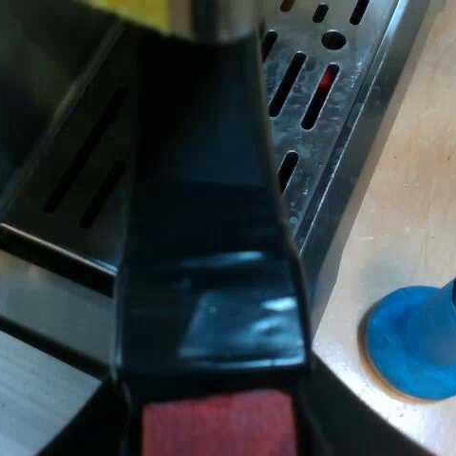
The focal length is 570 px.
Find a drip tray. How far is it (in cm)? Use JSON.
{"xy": [333, 85], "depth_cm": 25.7}
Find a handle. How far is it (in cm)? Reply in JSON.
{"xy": [210, 237], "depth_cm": 8.5}
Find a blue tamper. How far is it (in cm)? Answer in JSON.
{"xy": [428, 332], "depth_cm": 22.6}
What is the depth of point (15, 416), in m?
0.210
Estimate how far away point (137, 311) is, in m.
0.080
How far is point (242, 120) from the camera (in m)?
0.096
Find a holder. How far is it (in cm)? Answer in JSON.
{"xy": [219, 14], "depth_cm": 10.4}
